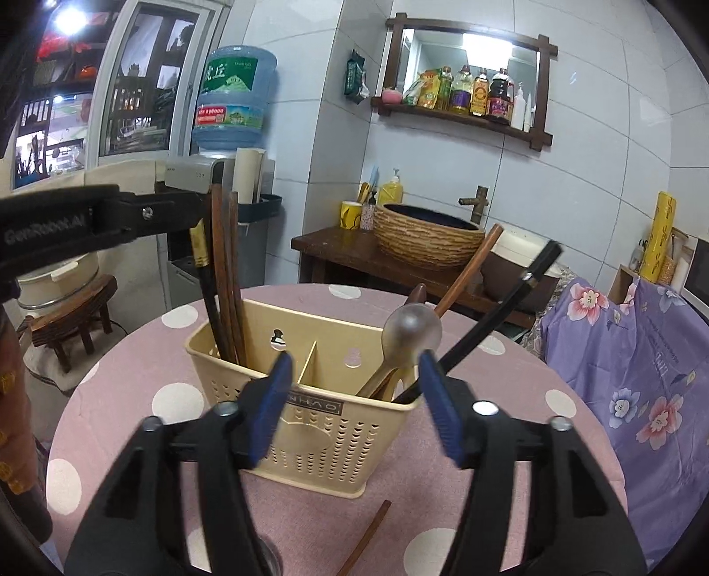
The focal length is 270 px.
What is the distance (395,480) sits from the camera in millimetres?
221

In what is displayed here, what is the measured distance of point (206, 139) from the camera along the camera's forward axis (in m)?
0.705

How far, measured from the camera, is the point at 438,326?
6.60 inches

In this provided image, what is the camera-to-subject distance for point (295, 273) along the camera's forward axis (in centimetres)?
100.9

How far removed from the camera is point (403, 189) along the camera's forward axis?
1120 mm

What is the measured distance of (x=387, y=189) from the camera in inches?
42.58

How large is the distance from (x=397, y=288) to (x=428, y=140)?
2.181ft

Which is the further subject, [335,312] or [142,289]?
[142,289]

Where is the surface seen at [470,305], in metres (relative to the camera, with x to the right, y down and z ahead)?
(0.310, 0.053, 0.686)

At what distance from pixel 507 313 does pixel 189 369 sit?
0.361m

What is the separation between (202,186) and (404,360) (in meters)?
0.795

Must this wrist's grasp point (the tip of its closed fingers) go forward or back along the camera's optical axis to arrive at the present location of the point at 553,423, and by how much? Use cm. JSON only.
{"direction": "back", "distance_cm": 7.3}

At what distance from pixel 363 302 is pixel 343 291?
0.054m

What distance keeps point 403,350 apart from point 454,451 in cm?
10.6

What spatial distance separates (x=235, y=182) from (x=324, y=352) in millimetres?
705

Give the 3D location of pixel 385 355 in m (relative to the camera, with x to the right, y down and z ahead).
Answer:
(0.021, 0.047, 0.180)

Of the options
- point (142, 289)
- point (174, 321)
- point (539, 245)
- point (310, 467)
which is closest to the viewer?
point (310, 467)

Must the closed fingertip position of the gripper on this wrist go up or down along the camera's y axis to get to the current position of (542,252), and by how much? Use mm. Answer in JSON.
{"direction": "up", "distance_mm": 51}

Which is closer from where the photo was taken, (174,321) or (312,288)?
(174,321)

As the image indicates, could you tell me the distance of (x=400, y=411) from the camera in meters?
0.131

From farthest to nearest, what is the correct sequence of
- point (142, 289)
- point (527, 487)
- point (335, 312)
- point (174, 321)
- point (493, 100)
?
1. point (142, 289)
2. point (493, 100)
3. point (335, 312)
4. point (174, 321)
5. point (527, 487)

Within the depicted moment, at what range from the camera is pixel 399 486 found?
214 mm

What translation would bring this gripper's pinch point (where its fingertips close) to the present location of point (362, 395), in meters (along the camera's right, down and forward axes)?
(0.004, 0.047, 0.069)

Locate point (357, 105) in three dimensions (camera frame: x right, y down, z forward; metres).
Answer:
(0.008, -0.735, 0.935)

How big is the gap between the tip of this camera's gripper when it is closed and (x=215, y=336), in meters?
0.101

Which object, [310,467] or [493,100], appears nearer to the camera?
[310,467]

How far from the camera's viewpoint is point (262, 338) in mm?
205
